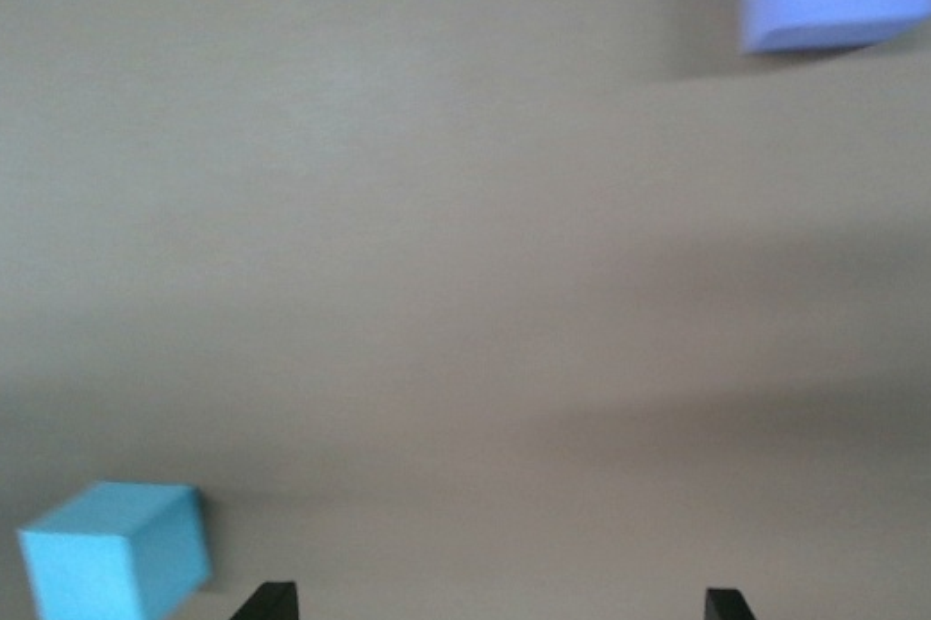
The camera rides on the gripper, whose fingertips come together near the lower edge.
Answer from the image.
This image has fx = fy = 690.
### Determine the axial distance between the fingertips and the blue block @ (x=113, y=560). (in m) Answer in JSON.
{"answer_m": 0.193}

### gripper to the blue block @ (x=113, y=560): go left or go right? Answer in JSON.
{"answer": "left"}

